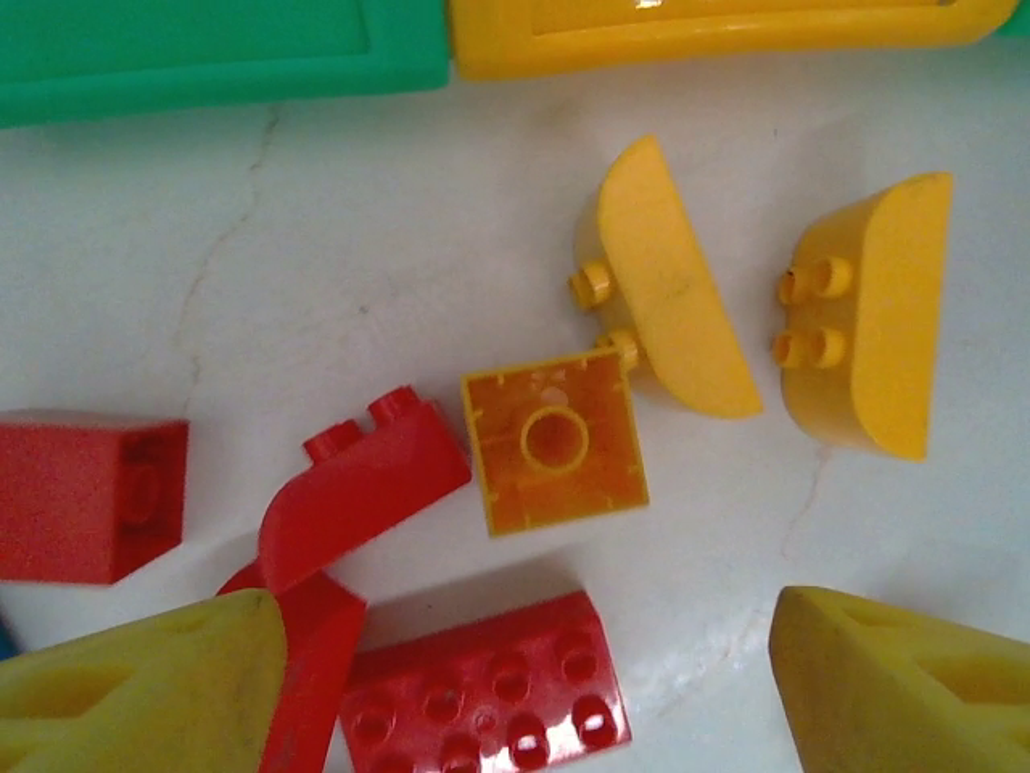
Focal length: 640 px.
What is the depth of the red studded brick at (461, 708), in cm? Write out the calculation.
Actual span: about 6.2 cm
Opposite edges: (346, 741), (612, 665)
Apparent span = sqrt((612 - 346)^2 + (741 - 665)^2) = 277 px
Depth = focal length * actual span / apparent span = 640 * 6.2 / 277 = 14.3 cm
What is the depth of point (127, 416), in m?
0.154
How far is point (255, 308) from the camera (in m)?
0.157
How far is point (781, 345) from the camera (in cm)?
16.1
